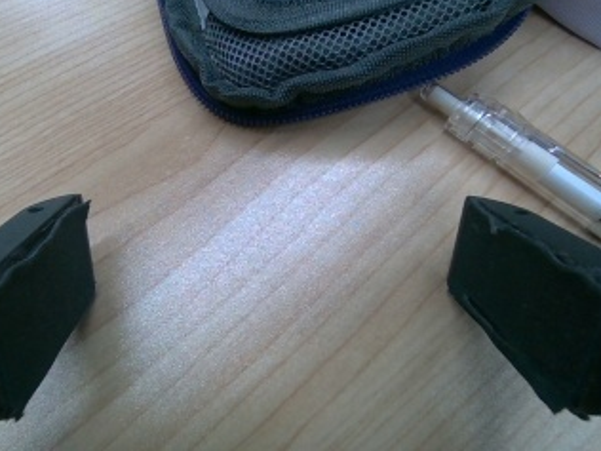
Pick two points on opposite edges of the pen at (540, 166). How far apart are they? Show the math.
Real size ≈ 1.3 cm
Opposite edges: (527, 186), (556, 144)
Size in the image = sqrt((556 - 527)^2 + (186 - 144)^2) = 51 px
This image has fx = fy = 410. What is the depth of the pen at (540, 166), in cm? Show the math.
Depth = focal length * real size / size in the image = 410 * 1.3 / 51 = 10.5 cm
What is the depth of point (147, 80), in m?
0.12
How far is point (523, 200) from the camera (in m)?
0.11
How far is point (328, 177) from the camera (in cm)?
11.1
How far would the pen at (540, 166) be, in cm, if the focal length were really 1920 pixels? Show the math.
Depth = focal length * real size / size in the image = 1920 * 1.3 / 51 = 48.9 cm
